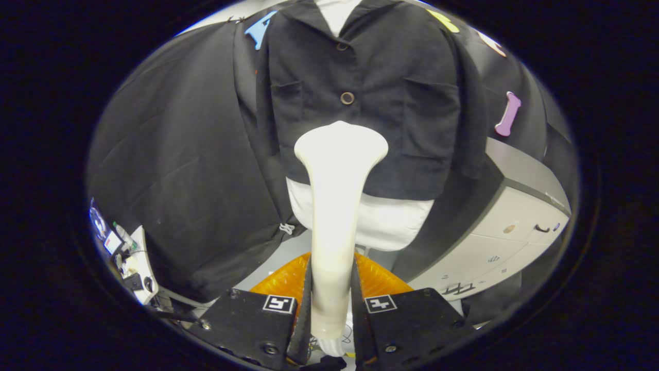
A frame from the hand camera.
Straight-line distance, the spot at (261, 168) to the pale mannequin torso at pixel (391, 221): 101.1 centimeters.
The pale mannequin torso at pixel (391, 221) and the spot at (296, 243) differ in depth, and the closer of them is the pale mannequin torso at pixel (391, 221).
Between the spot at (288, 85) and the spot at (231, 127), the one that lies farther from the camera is the spot at (231, 127).
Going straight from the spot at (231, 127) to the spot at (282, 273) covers 92.3 centimeters.
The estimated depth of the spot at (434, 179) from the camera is 24.9 centimeters.
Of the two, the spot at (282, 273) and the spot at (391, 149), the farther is the spot at (391, 149).
